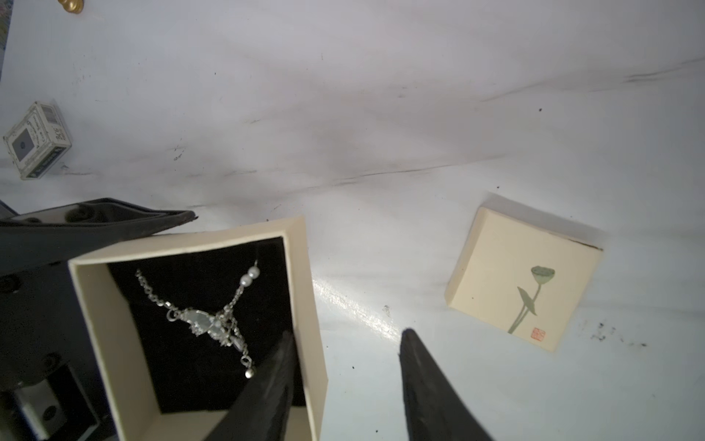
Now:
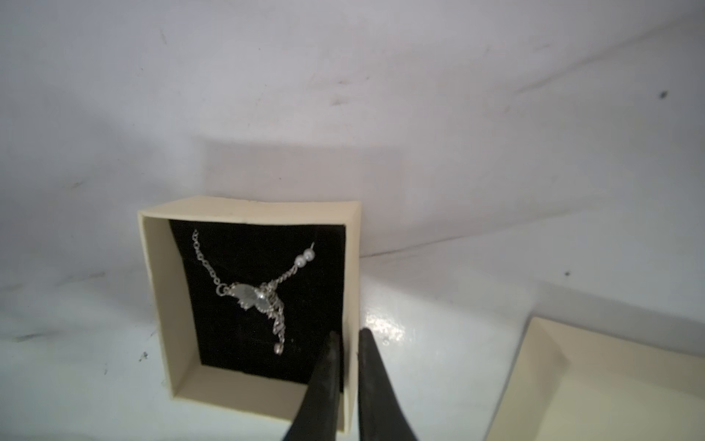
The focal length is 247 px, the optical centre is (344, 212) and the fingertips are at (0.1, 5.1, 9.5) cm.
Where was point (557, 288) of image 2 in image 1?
[493, 194]
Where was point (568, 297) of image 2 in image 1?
[500, 200]
